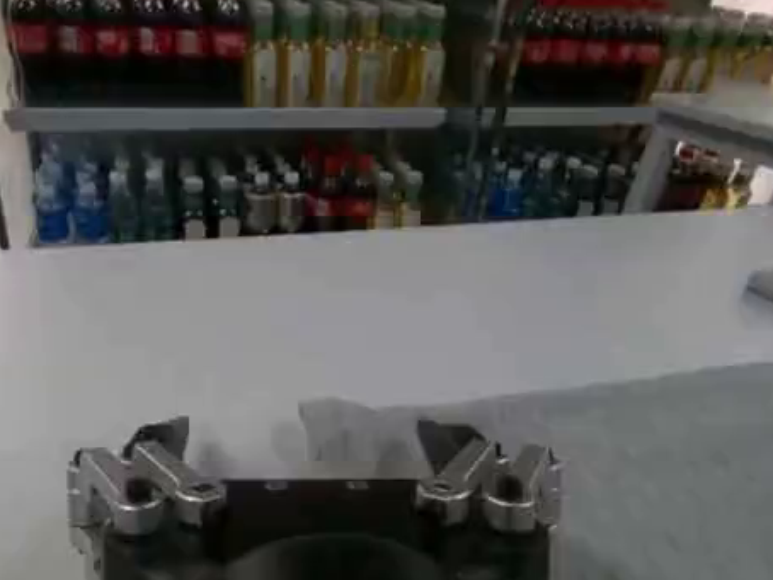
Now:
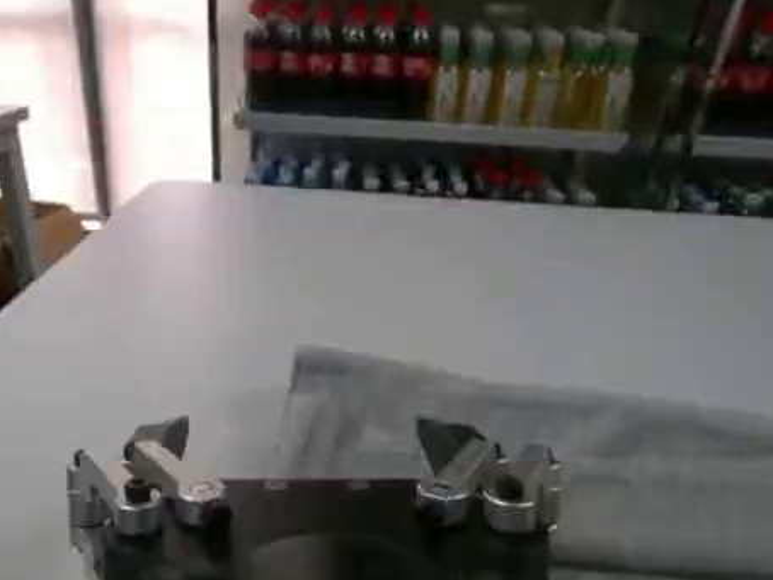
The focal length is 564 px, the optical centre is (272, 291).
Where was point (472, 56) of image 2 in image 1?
[288, 30]
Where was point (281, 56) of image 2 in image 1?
[59, 33]
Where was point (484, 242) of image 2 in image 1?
[475, 302]
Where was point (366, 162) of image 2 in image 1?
[182, 158]
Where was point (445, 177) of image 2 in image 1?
[271, 169]
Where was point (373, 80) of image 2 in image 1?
[180, 61]
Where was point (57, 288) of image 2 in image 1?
out of view
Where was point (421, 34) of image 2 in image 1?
[229, 5]
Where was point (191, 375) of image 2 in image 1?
out of view
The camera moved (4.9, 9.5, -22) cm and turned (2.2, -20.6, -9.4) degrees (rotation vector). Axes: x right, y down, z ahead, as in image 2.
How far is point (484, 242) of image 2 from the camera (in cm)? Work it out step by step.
Same point in image 1: (475, 302)
Lens distortion: small
With the camera's turn undone = (475, 302) rotated by (-2.2, 20.6, 9.4) degrees = (744, 389)
Shift in x = 744 − 484 = 260 px
Pixels from centre = 744 − 272 = 472 px
Depth = (focal length × move right − pixels from centre × move ahead) / shift = (564 × 4.9 − 472 × (-22)) / 260 = (2763.6 − (-10384)) / 260 = 13147.6 / 260 = 50.6 cm
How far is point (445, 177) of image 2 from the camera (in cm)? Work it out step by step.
Same point in image 1: (271, 169)
Lens distortion: small
With the camera's turn undone = (271, 169) rotated by (-2.2, 20.6, 9.4) degrees = (501, 203)
Shift in x = 501 − 445 = 56 px
Pixels from centre = 501 − 272 = 229 px
Depth = (focal length × move right − pixels from centre × move ahead) / shift = (564 × 4.9 − 229 × (-22)) / 56 = (2763.6 − (-5038)) / 56 = 7801.6 / 56 = 139.3 cm
